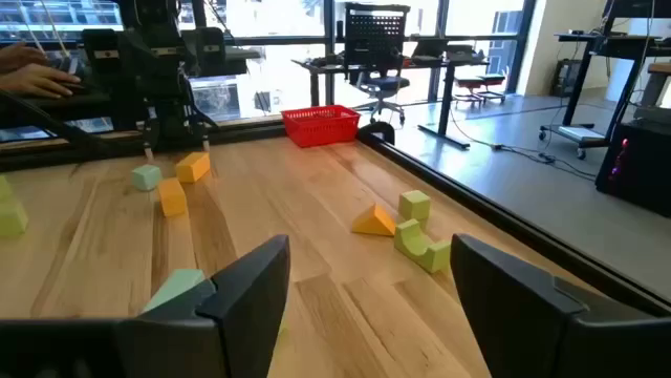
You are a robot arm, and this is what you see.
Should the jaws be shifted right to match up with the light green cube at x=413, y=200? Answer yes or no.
yes
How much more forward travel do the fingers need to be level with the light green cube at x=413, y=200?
31.9 cm
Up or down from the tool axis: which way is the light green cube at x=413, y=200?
down
